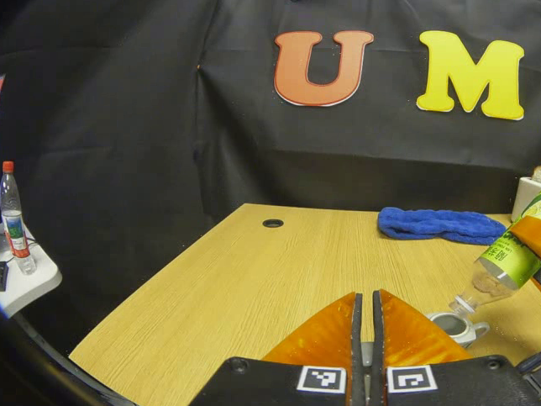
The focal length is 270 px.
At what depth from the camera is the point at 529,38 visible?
0.37 m

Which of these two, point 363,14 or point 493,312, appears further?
point 363,14

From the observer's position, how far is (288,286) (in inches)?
16.56

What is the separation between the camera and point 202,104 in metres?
0.82

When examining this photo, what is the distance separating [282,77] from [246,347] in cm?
76.8

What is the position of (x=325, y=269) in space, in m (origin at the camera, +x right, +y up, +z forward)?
(0.093, -0.136, 0.464)

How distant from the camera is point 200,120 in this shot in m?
0.83

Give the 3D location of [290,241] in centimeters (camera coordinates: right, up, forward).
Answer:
(4.1, -9.6, 58.5)

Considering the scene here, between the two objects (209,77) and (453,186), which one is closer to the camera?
(453,186)

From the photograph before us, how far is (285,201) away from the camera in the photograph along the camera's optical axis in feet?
2.73

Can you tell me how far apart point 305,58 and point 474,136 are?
572 mm

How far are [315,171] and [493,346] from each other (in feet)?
2.17

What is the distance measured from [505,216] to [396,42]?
2.287 ft

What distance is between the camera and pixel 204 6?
27.12 inches

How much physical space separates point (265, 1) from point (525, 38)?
889 mm

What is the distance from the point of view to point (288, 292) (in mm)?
403

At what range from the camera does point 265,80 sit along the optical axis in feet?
2.47

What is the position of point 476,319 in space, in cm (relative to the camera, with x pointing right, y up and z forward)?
(26.5, -19.8, 25.9)

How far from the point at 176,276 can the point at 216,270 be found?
3.01 inches

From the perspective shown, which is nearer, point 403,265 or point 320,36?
point 403,265

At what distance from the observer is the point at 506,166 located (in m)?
0.53
